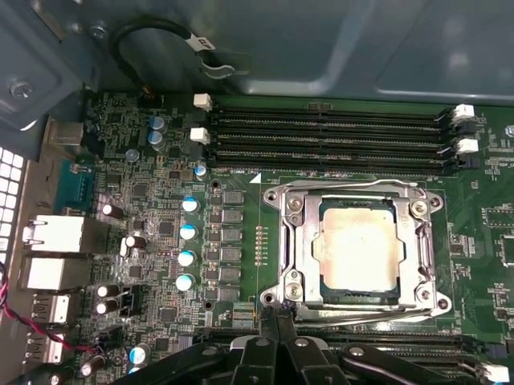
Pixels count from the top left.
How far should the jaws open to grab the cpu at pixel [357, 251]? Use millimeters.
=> 50
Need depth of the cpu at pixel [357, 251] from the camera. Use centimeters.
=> 17.0
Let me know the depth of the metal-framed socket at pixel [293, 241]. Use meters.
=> 0.174
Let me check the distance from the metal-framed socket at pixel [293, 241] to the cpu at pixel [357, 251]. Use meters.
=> 0.035
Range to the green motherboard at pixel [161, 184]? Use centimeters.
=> 18.4
